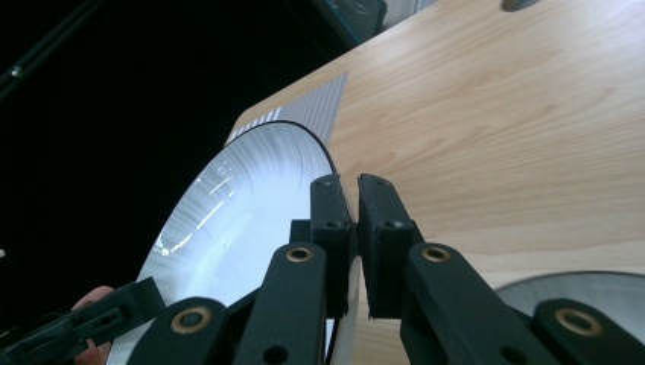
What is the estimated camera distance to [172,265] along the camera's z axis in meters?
0.21

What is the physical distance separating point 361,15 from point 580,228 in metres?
1.85

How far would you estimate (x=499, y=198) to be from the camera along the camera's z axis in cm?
23.2

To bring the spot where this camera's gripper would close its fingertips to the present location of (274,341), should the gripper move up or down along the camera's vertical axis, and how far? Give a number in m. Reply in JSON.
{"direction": "down", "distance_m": 0.017}

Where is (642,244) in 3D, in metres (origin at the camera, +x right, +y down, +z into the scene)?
(0.165, 0.032, 0.169)

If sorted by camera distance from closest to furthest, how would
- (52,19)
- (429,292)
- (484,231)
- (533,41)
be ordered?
1. (429,292)
2. (484,231)
3. (533,41)
4. (52,19)

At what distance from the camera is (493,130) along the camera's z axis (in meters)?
0.27

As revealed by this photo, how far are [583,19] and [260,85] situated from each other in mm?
1369

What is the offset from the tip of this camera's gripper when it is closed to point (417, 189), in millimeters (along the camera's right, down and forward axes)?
(74, 0, 173)

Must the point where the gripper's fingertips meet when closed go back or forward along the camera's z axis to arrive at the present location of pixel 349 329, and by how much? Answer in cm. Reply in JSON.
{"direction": "back", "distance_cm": 3.0}

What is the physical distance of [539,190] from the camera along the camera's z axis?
217mm

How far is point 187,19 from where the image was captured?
1283 mm

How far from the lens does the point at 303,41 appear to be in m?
1.45

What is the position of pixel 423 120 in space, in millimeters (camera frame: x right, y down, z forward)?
(101, -61, 328)

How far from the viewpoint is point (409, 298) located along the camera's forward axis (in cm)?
7.2

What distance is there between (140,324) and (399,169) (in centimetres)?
23.6

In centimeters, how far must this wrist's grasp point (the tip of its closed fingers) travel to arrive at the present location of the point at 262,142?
10.1

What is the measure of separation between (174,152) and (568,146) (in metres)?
1.30

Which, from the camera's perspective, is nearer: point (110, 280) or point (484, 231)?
point (484, 231)

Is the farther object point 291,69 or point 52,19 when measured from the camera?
point 291,69

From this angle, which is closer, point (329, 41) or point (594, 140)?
point (594, 140)

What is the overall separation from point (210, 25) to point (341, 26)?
0.58 m

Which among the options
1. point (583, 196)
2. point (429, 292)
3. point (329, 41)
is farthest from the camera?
point (329, 41)

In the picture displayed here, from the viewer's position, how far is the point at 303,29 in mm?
1419

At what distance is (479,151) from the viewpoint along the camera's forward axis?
0.867 feet

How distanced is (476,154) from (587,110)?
0.07m

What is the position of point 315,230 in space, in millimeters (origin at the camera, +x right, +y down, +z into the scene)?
(-1, 12, 79)
